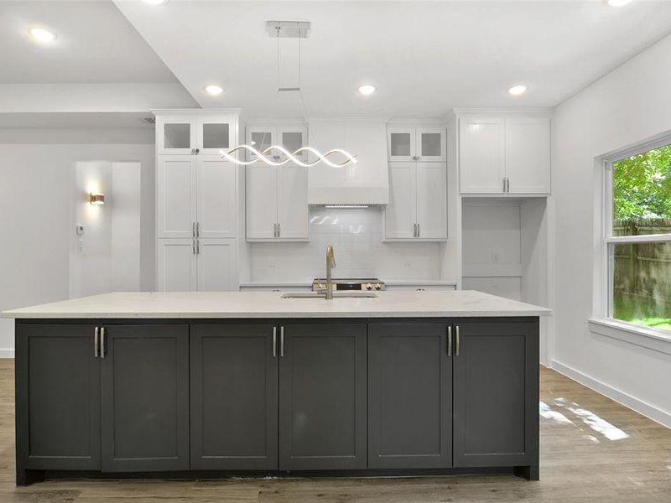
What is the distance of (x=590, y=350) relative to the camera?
3.95 meters

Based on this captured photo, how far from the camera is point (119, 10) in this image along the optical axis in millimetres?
2976

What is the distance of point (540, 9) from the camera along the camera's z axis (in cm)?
272

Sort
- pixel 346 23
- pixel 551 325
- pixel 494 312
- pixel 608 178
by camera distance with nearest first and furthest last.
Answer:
pixel 494 312, pixel 346 23, pixel 608 178, pixel 551 325

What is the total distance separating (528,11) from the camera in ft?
8.98

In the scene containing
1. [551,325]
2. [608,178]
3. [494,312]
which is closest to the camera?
[494,312]

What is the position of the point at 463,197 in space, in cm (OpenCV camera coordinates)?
(134, -57, 465)

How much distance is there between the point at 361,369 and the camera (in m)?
2.28

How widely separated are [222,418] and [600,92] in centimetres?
389

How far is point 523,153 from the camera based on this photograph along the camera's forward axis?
15.1ft

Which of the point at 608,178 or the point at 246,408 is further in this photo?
the point at 608,178

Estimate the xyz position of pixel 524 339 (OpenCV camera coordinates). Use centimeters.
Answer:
(97, 45, 229)

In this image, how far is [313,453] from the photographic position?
227cm

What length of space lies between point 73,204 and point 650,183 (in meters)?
5.72

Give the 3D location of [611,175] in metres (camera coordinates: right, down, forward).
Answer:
(2.38, -0.65, 3.84)

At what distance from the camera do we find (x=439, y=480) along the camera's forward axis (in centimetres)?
230

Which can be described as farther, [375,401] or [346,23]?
[346,23]

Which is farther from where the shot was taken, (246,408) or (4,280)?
(4,280)

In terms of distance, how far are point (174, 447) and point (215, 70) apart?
2.81 meters

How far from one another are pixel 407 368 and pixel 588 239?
2.60 metres

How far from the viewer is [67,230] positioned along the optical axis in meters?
5.13

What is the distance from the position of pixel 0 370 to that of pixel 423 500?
4563 millimetres

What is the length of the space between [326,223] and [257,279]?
104 centimetres
